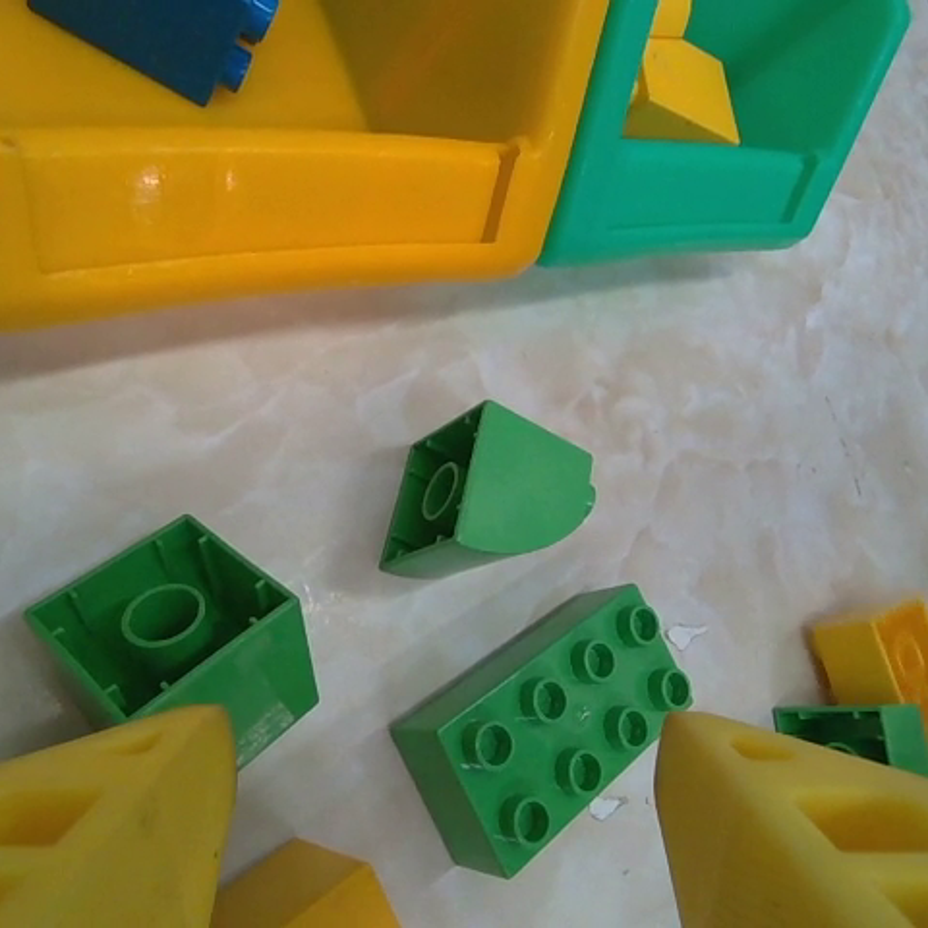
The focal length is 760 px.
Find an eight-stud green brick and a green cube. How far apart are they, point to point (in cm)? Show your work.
Eight-stud green brick: at (511, 749), depth ≈ 14.4 cm
Green cube: at (174, 623), depth ≈ 12.8 cm
Gap in the image plane ≈ 6.4 cm
Depth gap = 14.4 - 12.8 = 1.6 cm
Straight-line distance = √(gap in the image plane² + depth gap²) = √(6.4² + 1.6²) = 6.6 cm
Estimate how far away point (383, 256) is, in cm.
14.7
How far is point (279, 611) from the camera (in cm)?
11.9
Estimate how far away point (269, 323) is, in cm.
16.8
